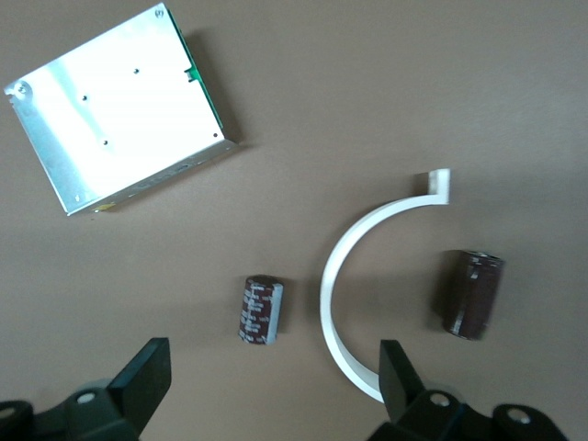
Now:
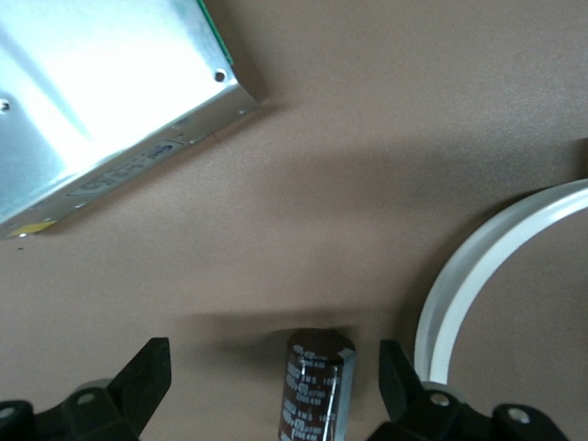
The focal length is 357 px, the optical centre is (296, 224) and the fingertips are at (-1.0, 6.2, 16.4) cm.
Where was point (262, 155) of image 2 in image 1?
[238, 173]
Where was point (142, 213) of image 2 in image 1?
[167, 202]
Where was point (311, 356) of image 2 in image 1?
[257, 284]
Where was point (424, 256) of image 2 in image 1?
[326, 235]
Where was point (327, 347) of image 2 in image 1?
[266, 281]
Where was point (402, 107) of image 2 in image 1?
[318, 149]
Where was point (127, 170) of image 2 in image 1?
[161, 177]
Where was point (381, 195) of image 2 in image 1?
[304, 199]
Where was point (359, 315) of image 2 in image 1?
[289, 267]
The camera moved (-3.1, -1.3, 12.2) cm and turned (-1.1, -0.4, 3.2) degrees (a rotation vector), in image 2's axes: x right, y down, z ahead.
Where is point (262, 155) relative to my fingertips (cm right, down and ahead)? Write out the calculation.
In image 1: (238, 173)
Lens distortion: small
Corrected for the turn = (238, 173) rotated by (1.1, 0.4, -3.2) degrees = (237, 169)
Shift in x = 237 - 262 = -25 px
Pixels from centre = 237 - 296 = -59 px
Depth = (focal length × move right - pixels from centre × move ahead) / shift = (357 × (-3.1) - (-59) × 12.2) / (-25) = (-1106.7 - (-719.8)) / (-25) = -386.9 / (-25) = 15.5 cm
Right of the camera = (x - centre x) × depth / focal length = (262 - 296) × 15.5 / 357 = -1.5 cm
Down from the camera = (y - centre y) × depth / focal length = (155 - 224) × 15.5 / 357 = -3.0 cm
Offset = (right, down, depth) - fingertips = (-1.5, -3.0, 15.5) - (-1.0, 6.2, 16.4) = (-0.5, -9.2, -0.9) cm
Between the fingers? no
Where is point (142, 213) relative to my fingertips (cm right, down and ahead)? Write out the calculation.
In image 1: (167, 202)
Lens distortion: small
Corrected for the turn = (167, 202) rotated by (1.1, 0.4, -3.2) degrees = (168, 202)
Shift in x = 168 - 142 = 26 px
Pixels from centre = 168 - 296 = -128 px
Depth = (focal length × move right - pixels from centre × move ahead) / shift = (357 × (-3.1) - (-128) × 12.2) / 26 = (-1106.7 - (-1561.6)) / 26 = 454.9 / 26 = 17.5 cm
Right of the camera = (x - centre x) × depth / focal length = (142 - 296) × 17.5 / 357 = -7.5 cm
Down from the camera = (y - centre y) × depth / focal length = (213 - 224) × 17.5 / 357 = -0.5 cm
Offset = (right, down, depth) - fingertips = (-7.5, -0.5, 17.5) - (-1.0, 6.2, 16.4) = (-6.5, -6.7, 1.1) cm
Between the fingers? no
